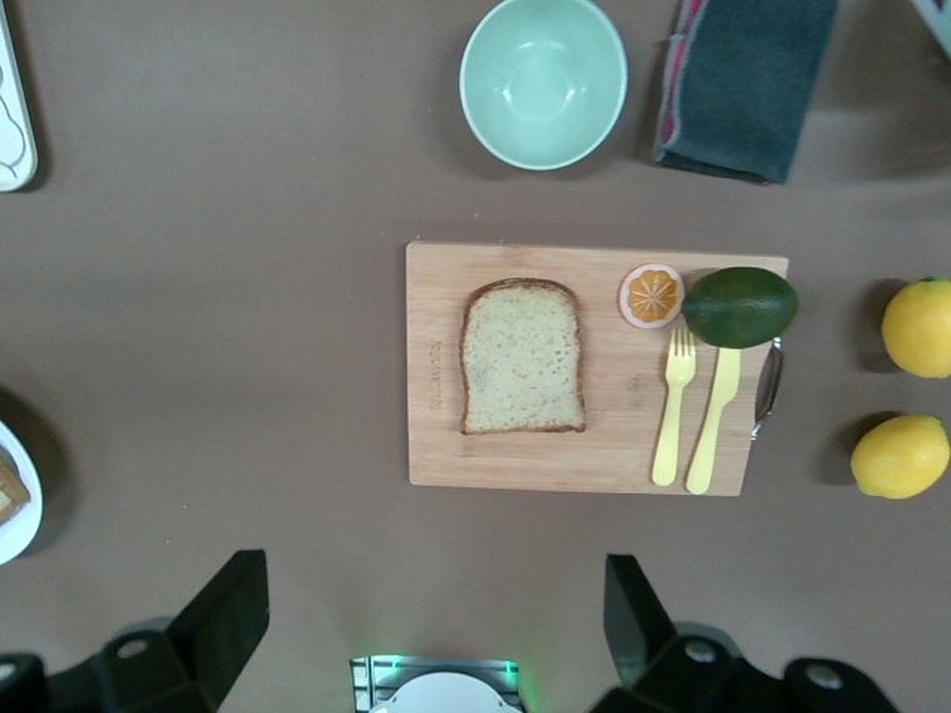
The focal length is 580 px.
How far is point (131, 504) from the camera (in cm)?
60.8
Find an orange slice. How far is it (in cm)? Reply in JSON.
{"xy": [651, 290], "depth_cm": 49.8}
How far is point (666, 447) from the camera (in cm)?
54.8
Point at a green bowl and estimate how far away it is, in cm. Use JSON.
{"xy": [543, 75], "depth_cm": 45.1}
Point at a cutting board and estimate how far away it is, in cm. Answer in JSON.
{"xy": [605, 459], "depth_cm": 56.0}
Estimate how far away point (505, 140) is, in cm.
45.3
